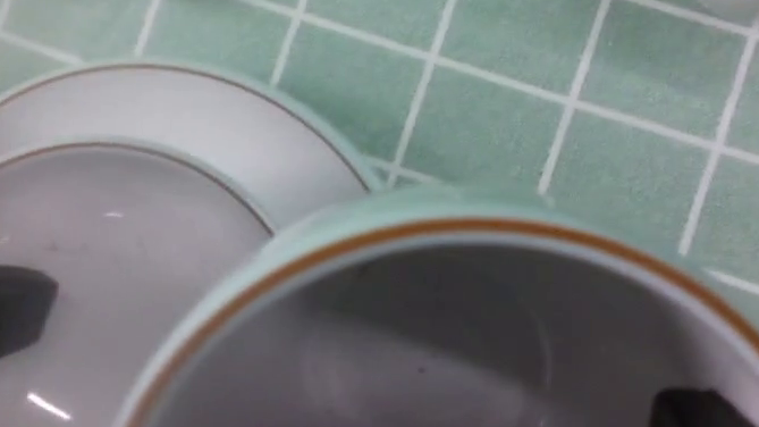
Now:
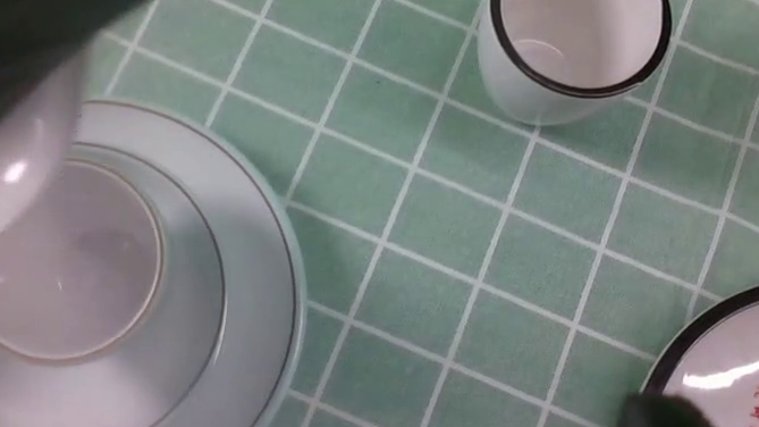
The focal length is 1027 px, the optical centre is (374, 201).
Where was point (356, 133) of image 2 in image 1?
[485, 60]
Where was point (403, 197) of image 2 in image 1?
[559, 146]
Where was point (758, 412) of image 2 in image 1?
out of view
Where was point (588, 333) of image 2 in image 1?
out of view
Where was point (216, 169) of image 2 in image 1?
[289, 145]
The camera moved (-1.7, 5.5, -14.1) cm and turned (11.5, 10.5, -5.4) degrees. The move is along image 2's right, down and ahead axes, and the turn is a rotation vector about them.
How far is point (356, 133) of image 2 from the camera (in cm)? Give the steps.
Same point in image 1: (485, 60)
Lens distortion: small
Corrected for the turn = (485, 60) rotated by (-11.5, -10.5, 5.4) degrees = (299, 270)
Disparity in y = 270 − 133 = 137 px
Pixels from centre = 270 − 201 = 69 px
Depth = (focal length × move down − pixels from centre × move ahead) ÷ disparity = (1027 × 5.5 − 69 × (-14.1)) ÷ 137 = (5648.5 − (-972.9)) ÷ 137 = 6621.4 ÷ 137 = 48.3 cm
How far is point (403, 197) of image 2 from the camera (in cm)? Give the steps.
Same point in image 1: (559, 146)
Lens distortion: small
Corrected for the turn = (559, 146) rotated by (-11.5, -10.5, 5.4) degrees = (364, 362)
Disparity in y = 362 − 197 = 165 px
Pixels from centre = 362 − 201 = 161 px
Depth = (focal length × move down − pixels from centre × move ahead) ÷ disparity = (1027 × 5.5 − 161 × (-14.1)) ÷ 165 = (5648.5 − (-2270.1)) ÷ 165 = 7918.6 ÷ 165 = 48.0 cm
